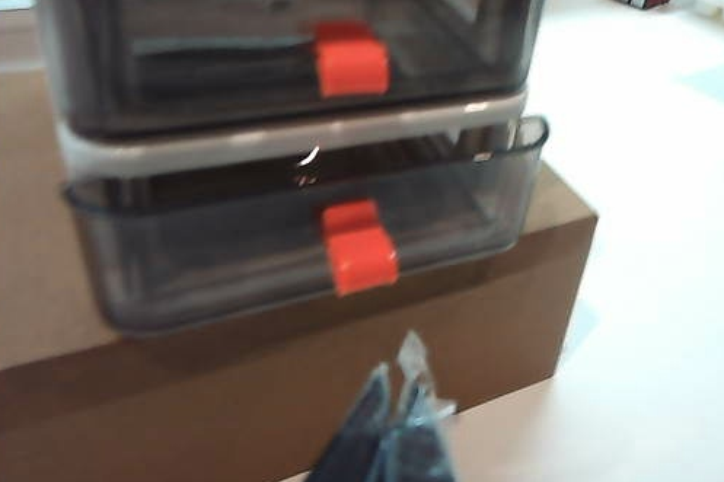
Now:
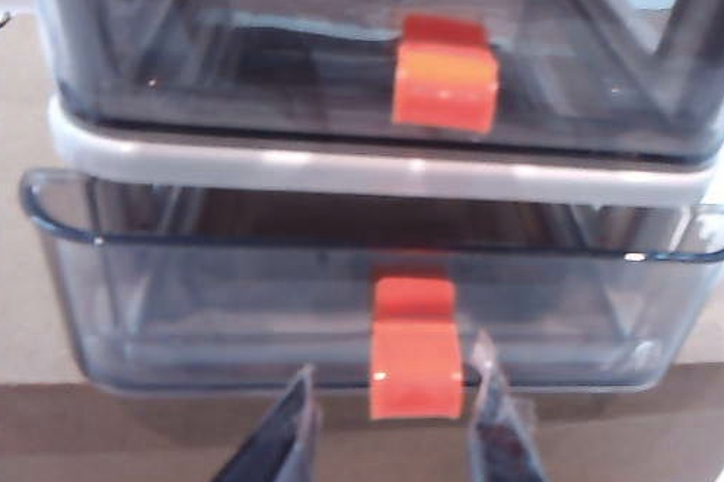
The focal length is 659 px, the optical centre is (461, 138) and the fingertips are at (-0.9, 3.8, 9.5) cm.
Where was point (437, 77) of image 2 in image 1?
[349, 62]
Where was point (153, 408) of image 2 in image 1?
[167, 346]
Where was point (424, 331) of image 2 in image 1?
[362, 234]
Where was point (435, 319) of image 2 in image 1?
[367, 226]
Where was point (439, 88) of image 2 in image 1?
[352, 68]
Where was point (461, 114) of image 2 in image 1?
[368, 84]
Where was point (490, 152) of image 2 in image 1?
[382, 108]
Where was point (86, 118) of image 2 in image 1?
[96, 138]
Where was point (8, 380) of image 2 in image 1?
[53, 353]
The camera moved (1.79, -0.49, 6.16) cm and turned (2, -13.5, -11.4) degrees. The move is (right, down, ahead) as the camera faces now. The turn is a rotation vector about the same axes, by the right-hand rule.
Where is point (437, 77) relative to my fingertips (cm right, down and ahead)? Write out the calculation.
Same point in image 1: (349, 62)
Lens distortion: small
Without the rotation = (349, 62) rotated by (-2, 13.5, 11.4) degrees = (519, 81)
Shift in x = 519 - 437 = 82 px
Pixels from centre = 519 - 461 = 58 px
Depth = (focal length * move right - pixels from centre * move ahead) / shift = (659 * 1.79 - 58 * 6.16) / 82 = (1179.61 - 357.28) / 82 = 822.33 / 82 = 10.0 cm
Right of the camera = (x - centre x) * depth / focal length = (437 - 461) * 10.0 / 659 = -0.4 cm
Down from the camera = (y - centre y) * depth / focal length = (77 - 138) * 10.0 / 659 = -0.9 cm
Offset = (right, down, depth) - fingertips = (-0.4, -0.9, 10.0) - (-0.9, 3.8, 9.5) = (0.5, -4.7, 0.5) cm
Between the fingers? no
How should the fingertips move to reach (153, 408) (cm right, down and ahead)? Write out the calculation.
Same point in image 1: (167, 346)
Lens distortion: small
Without the rotation = (167, 346) rotated by (-2, 13.5, 11.4) degrees = (302, 311)
Shift in x = 302 - 153 = 149 px
Pixels from centre = 302 - 461 = -159 px
Depth = (focal length * move right - pixels from centre * move ahead) / shift = (659 * 1.79 - (-159) * 6.16) / 149 = (1179.61 - (-979.44)) / 149 = 2159.05 / 149 = 14.5 cm
Right of the camera = (x - centre x) * depth / focal length = (153 - 461) * 14.5 / 659 = -6.8 cm
Down from the camera = (y - centre y) * depth / focal length = (408 - 138) * 14.5 / 659 = 5.9 cm
Offset = (right, down, depth) - fingertips = (-6.8, 5.9, 14.5) - (-0.9, 3.8, 9.5) = (-5.9, 2.1, 5.0) cm
Between the fingers? no
